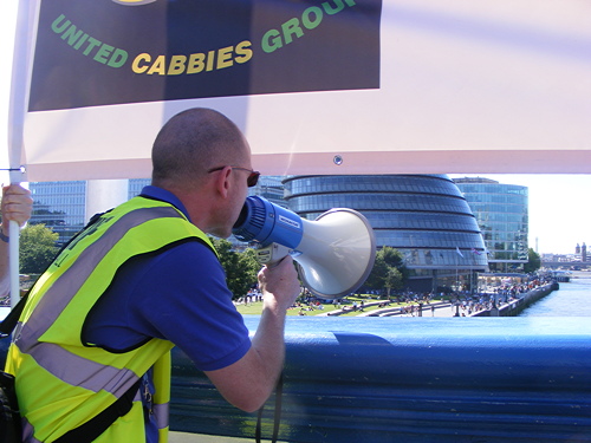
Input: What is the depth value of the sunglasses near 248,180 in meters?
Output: about 1.72 meters
